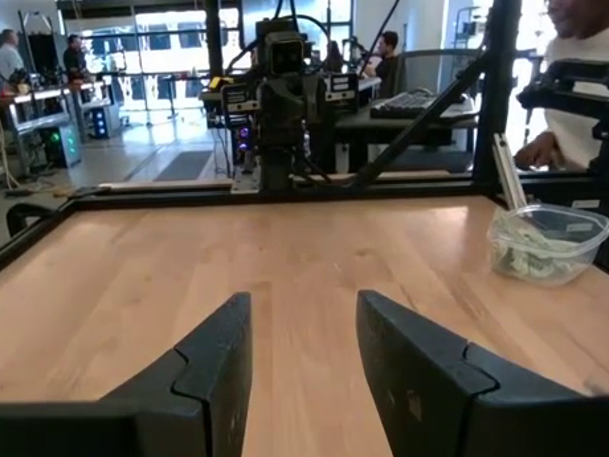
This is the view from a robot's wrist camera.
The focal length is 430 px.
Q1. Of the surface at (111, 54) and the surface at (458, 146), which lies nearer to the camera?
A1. surface at (458, 146)

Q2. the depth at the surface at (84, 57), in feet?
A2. 14.9

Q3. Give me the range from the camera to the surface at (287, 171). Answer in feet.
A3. 2.5

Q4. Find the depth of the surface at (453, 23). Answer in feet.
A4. 12.9

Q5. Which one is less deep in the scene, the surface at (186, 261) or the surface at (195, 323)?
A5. surface at (195, 323)

